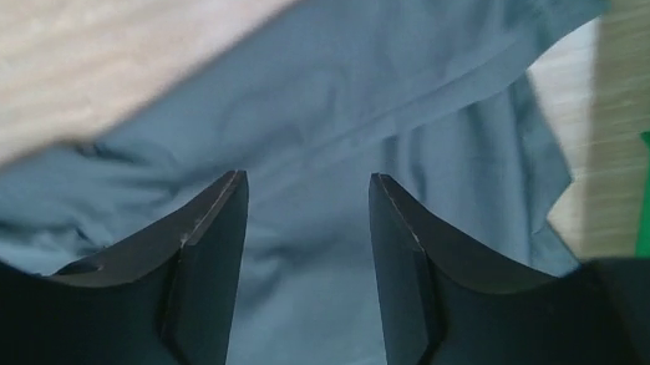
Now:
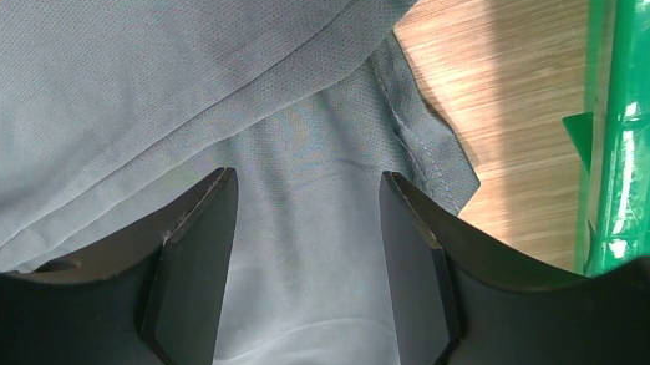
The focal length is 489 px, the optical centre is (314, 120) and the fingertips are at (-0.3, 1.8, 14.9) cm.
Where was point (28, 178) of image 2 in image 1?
[227, 159]
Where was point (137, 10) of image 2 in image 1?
[360, 39]
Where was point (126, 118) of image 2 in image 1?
[326, 115]
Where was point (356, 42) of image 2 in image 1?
[507, 71]
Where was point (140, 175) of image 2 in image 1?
[322, 158]
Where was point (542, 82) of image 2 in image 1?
[624, 109]
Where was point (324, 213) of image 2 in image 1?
[450, 201]
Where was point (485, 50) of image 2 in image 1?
[587, 83]
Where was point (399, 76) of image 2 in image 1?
[527, 98]
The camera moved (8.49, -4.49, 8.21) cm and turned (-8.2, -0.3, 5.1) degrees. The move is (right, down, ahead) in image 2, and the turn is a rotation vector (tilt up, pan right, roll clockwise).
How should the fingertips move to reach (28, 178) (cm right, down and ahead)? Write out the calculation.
Same point in image 1: (227, 159)
Lens distortion: small
Without the rotation = (227, 159) rotated by (8.2, 0.3, -5.1) degrees = (231, 96)
Parallax in x = 231 − 28 = 203 px
Pixels from centre = 231 − 314 = -83 px
Depth = (focal length × move right − pixels from centre × move ahead) / parallax = (489 × 8.49 − (-83) × 8.21) / 203 = (4151.61 − (-681.43)) / 203 = 4833.04 / 203 = 23.8 cm
Right of the camera ≈ -14.1 cm
Down from the camera ≈ 2.9 cm
From the fingertips = (right, down, depth) − fingertips = (-14.1, 2.9, 23.8) − (-0.3, 1.8, 14.9) = (-13.8, 1.1, 8.9) cm
Between the fingers? no
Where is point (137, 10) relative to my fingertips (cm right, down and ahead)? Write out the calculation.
Same point in image 1: (360, 39)
Lens distortion: small
Without the rotation = (360, 39) rotated by (8.2, 0.3, -5.1) degrees = (353, -39)
Parallax in x = 353 − 137 = 216 px
Pixels from centre = 353 − 314 = 39 px
Depth = (focal length × move right − pixels from centre × move ahead) / parallax = (489 × 8.49 − 39 × 8.21) / 216 = (4151.61 − 320.19) / 216 = 3831.42 / 216 = 17.7 cm
Right of the camera = (x − centre x) × depth / focal length = (137 − 314) × 17.7 / 489 = -6.4 cm
Down from the camera = (y − centre y) × depth / focal length = (10 − 120) × 17.7 / 489 = -4.0 cm
From the fingertips = (right, down, depth) − fingertips = (-6.4, -4.0, 17.7) − (-0.3, 1.8, 14.9) = (-6.1, -5.8, 2.8) cm
Between the fingers? no
